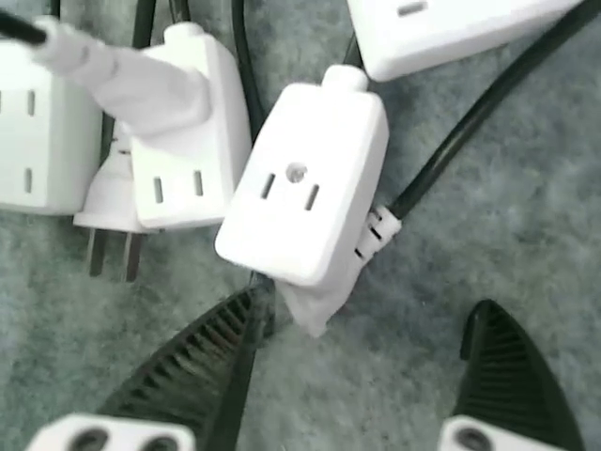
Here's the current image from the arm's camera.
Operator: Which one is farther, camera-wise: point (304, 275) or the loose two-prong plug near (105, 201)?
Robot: loose two-prong plug near (105, 201)
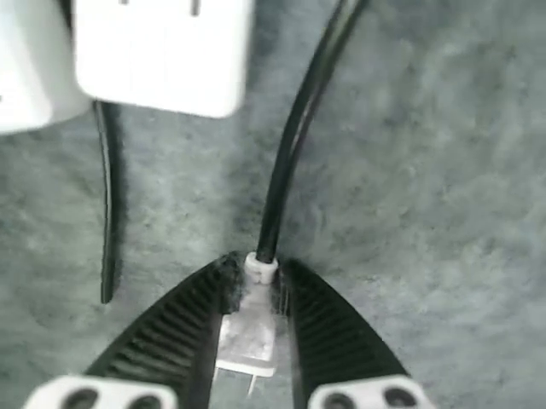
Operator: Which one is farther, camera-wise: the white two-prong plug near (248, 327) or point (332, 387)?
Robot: white two-prong plug near (248, 327)
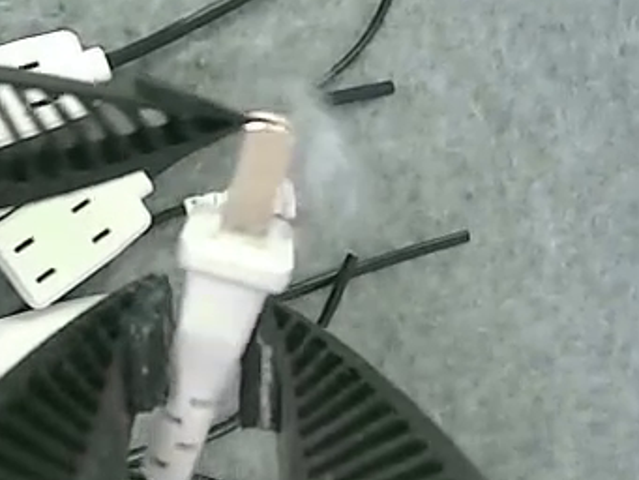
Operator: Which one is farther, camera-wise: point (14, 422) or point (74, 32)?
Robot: point (74, 32)
